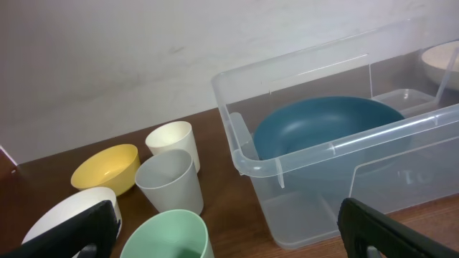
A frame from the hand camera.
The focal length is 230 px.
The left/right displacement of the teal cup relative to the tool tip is 5.9 cm to the left.
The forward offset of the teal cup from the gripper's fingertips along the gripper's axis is 9.1 cm.
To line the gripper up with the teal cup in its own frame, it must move 12.7 cm down.
